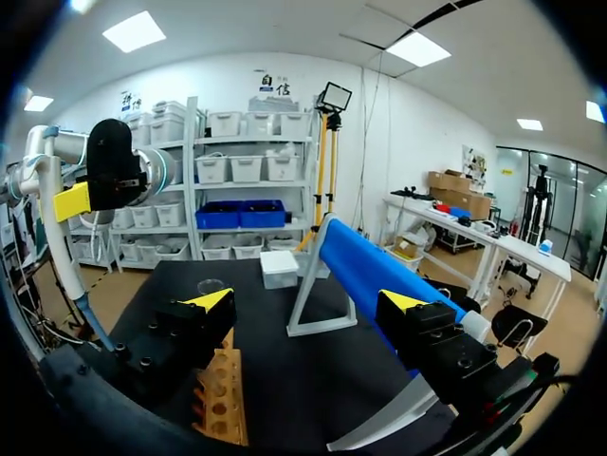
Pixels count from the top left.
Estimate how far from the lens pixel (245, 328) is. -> 40.4 centimetres
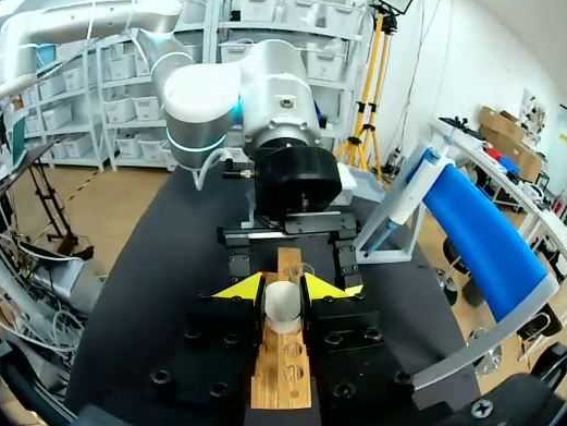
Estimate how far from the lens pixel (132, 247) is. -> 41.5 centimetres
